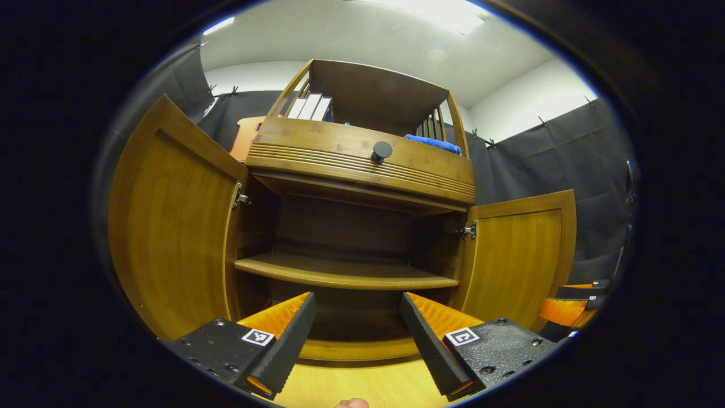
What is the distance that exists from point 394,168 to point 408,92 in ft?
1.813

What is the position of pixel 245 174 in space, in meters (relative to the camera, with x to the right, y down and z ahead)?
(-0.243, -0.079, 0.322)

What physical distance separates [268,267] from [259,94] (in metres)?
1.133

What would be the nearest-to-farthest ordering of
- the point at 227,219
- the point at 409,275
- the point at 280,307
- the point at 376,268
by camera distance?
1. the point at 280,307
2. the point at 227,219
3. the point at 409,275
4. the point at 376,268

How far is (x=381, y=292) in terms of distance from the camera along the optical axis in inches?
27.27

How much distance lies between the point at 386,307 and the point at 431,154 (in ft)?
2.353

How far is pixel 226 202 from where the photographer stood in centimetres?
27.0

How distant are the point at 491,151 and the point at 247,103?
1681 millimetres

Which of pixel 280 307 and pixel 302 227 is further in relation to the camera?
pixel 302 227

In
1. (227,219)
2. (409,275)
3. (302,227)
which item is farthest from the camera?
(302,227)

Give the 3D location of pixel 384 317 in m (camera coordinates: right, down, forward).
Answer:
(0.102, 0.547, 0.654)

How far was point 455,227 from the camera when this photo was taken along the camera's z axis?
462 mm

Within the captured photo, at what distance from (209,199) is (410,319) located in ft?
1.032

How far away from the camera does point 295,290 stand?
0.655 metres

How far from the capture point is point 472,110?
5.861 feet

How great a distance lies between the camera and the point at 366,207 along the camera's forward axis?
71.5 centimetres

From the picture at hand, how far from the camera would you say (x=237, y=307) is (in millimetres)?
285

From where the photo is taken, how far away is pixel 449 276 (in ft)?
1.428

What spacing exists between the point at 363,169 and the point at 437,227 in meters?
0.353

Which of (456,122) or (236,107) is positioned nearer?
(456,122)

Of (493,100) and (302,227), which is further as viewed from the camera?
(493,100)

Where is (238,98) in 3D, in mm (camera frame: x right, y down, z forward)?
(-788, -789, 759)

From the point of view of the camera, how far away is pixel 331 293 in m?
0.671
